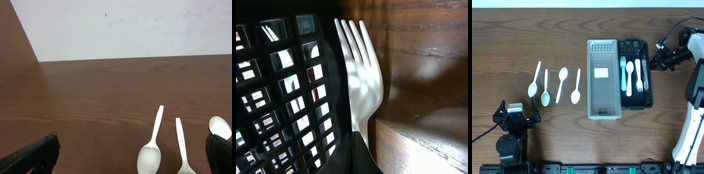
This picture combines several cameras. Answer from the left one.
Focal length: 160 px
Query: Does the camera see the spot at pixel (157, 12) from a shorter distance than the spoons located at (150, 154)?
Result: No.
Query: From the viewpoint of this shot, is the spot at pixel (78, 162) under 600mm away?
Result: Yes.
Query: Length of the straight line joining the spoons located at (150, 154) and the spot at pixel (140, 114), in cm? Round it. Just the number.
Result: 11
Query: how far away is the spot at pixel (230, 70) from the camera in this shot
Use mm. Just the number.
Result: 438
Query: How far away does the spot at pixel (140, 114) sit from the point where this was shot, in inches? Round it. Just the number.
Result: 14
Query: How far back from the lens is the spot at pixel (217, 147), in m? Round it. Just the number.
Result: 0.08
